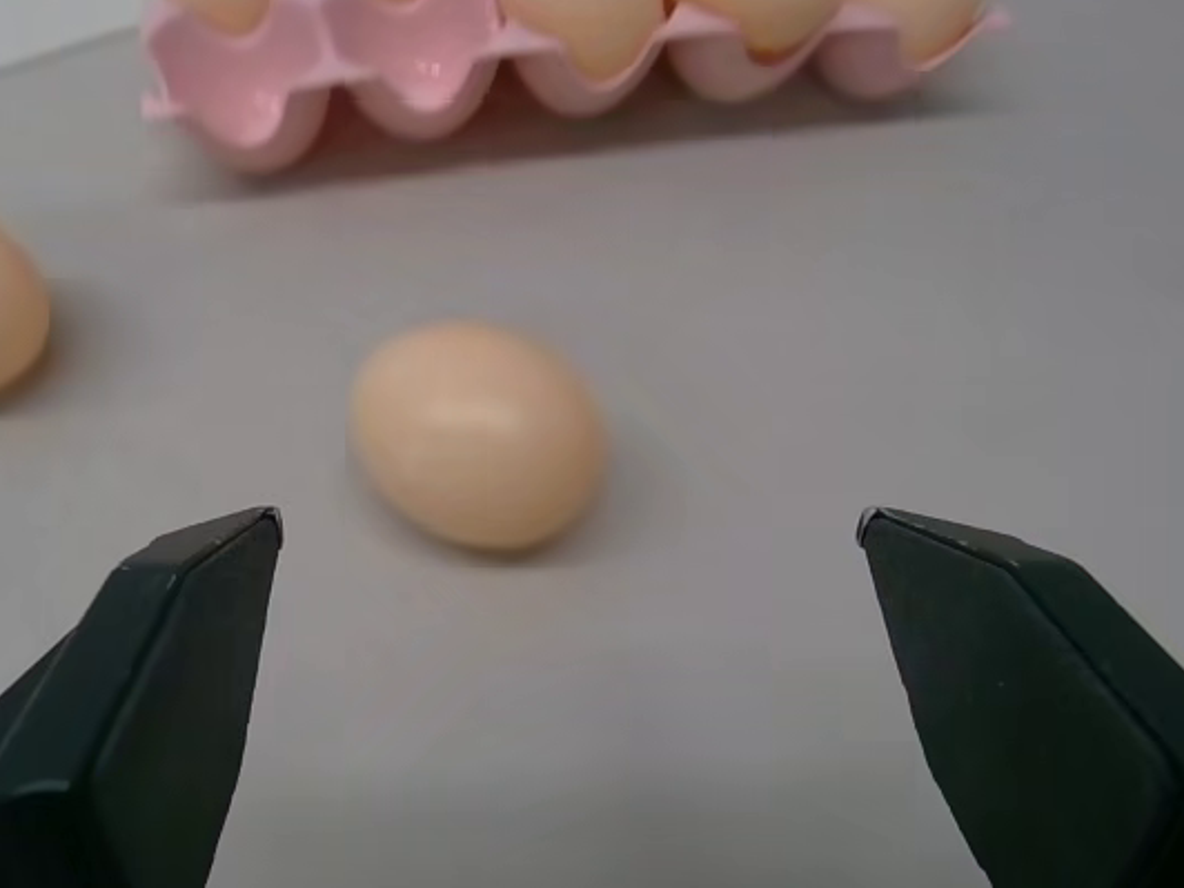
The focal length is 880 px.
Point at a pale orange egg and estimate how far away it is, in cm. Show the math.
Location: (599, 3)
Endpoints: (517, 20), (662, 20)
Apparent span = 662 − 517 = 145 px
Real span ≈ 3.7 cm
Distance from the camera = focal length × real span ÷ apparent span = 880 × 3.7 ÷ 145 = 22.5 cm
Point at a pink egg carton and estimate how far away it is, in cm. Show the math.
Location: (421, 58)
Endpoints: (154, 65), (940, 65)
Apparent span = 940 − 154 = 786 px
Real span ≈ 21.2 cm
Distance from the camera = focal length × real span ÷ apparent span = 880 × 21.2 ÷ 786 = 23.7 cm
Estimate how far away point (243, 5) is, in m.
0.236
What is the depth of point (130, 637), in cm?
6.8
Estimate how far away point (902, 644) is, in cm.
9.6
